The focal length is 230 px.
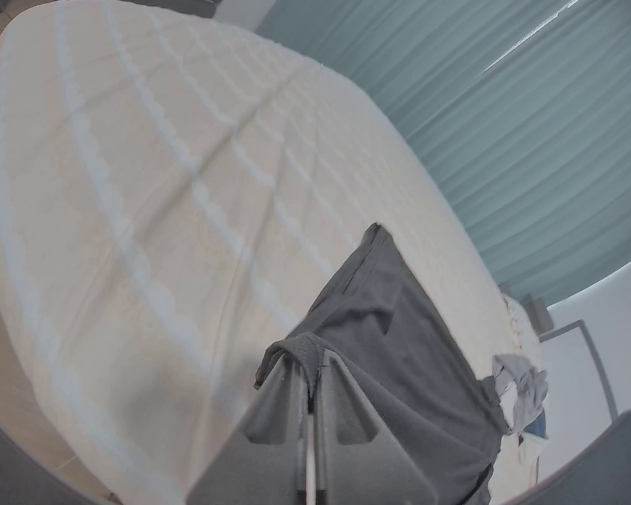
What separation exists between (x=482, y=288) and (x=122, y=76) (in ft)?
3.79

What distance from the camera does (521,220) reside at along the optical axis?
48.12 inches

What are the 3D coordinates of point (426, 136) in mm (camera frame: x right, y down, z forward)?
(738, -753, 1332)

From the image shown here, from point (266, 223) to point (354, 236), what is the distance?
142 mm

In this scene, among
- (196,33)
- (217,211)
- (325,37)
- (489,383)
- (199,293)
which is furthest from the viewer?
(325,37)

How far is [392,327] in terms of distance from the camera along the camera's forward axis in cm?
27.8

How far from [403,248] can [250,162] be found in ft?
1.01

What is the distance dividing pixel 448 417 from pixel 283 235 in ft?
1.14

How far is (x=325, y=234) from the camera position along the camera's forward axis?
27.3 cm

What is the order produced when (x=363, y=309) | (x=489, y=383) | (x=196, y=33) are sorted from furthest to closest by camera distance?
(x=489, y=383), (x=196, y=33), (x=363, y=309)

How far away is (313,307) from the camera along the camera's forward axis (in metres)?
0.21

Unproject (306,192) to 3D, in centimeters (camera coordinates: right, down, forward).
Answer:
(-1.1, -7.5, 28.5)

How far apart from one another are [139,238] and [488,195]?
173.6 centimetres

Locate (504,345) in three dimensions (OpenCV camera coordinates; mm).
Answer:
(769, 391, 756)

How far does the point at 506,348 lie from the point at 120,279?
117.2 cm

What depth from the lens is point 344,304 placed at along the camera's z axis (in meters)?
0.23

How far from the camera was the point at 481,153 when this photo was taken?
3.910ft

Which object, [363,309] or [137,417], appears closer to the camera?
[137,417]

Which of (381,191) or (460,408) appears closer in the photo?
(460,408)

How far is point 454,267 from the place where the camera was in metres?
0.62

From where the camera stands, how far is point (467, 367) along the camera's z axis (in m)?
0.38

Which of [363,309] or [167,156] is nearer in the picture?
[167,156]

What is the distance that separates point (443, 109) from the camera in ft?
3.94
